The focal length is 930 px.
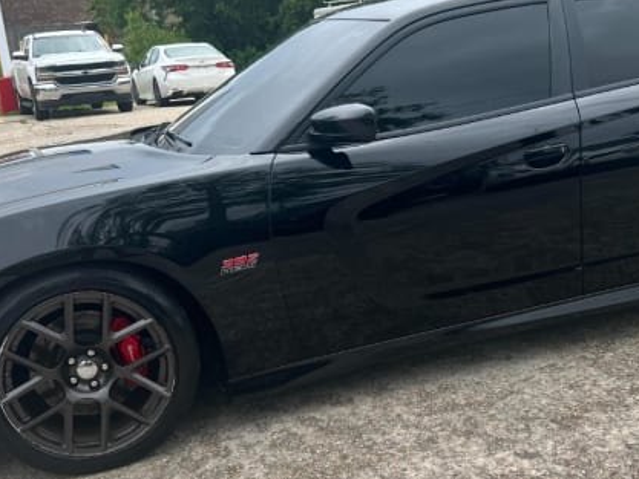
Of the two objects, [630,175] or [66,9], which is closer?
[630,175]

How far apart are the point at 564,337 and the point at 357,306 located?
1.11 m

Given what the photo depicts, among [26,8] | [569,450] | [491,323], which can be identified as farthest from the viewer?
[26,8]

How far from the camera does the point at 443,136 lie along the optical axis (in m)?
3.47

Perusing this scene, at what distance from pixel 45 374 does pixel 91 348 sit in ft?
0.55

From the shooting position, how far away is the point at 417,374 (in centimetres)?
377

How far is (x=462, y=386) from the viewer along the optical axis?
360cm

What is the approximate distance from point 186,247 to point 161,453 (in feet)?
2.45

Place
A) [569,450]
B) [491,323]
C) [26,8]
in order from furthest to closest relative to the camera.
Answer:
1. [26,8]
2. [491,323]
3. [569,450]

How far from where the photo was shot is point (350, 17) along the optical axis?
158 inches

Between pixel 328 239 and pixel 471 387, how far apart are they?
83cm

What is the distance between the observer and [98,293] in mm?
3156

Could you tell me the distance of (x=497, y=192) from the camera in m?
3.49

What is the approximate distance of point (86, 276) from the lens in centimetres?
314

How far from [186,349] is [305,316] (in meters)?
0.44

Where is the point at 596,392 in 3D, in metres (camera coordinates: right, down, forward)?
(1.03, 0.57, 3.40)

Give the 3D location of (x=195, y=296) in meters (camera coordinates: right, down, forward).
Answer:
(-0.43, 0.20, 3.25)

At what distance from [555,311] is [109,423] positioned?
176 centimetres

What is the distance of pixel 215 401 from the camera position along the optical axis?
372 centimetres

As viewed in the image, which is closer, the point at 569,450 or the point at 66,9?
the point at 569,450

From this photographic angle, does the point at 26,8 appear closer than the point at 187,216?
No

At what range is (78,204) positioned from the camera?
10.4 ft

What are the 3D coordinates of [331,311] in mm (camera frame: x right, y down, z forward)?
(46, 263, 3389)
